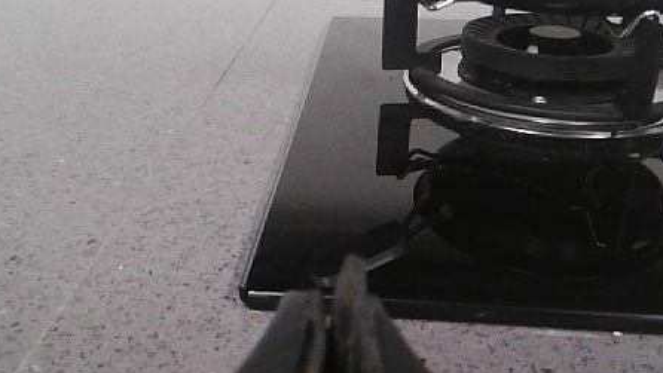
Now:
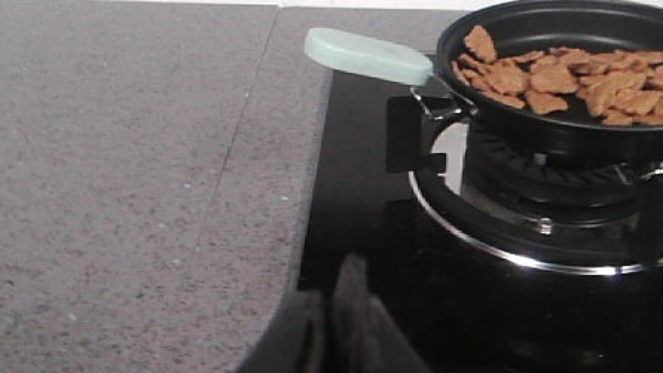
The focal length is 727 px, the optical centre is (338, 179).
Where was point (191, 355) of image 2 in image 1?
[185, 186]
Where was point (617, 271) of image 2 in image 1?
[612, 135]
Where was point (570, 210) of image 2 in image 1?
[562, 88]
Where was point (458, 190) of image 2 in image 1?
[453, 81]
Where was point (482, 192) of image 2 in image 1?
[476, 86]
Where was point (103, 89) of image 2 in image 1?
[104, 36]
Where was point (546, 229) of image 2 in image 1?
[540, 100]
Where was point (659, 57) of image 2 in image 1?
out of view
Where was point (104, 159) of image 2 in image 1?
[103, 74]
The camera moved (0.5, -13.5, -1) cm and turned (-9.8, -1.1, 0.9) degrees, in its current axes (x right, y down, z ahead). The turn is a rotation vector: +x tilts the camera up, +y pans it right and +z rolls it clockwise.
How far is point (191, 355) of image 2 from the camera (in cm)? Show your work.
Match in image 1: (185, 186)
Lens distortion: small
With the camera's turn undone = (185, 186) rotated by (9.8, 1.1, -0.9) degrees = (197, 63)
Disparity in y = 63 - 355 = -292 px
Pixels from centre = 63 - 179 = -116 px
Depth = (focal length * move down - pixels from centre * move ahead) / disparity = (727 * (-13.5) - (-116) * (-1)) / (-292) = (-9814.5 - 116) / (-292) = -9930.5 / (-292) = 34.0 cm
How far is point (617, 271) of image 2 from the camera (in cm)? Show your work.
Match in image 1: (612, 135)
Lens distortion: small
With the camera's turn undone = (612, 135) rotated by (9.8, 1.1, -0.9) degrees = (634, 2)
Disparity in y = 2 - 271 = -269 px
Pixels from centre = 2 - 179 = -177 px
Depth = (focal length * move down - pixels from centre * move ahead) / disparity = (727 * (-13.5) - (-177) * (-1)) / (-269) = (-9814.5 - 177) / (-269) = -9991.5 / (-269) = 37.1 cm
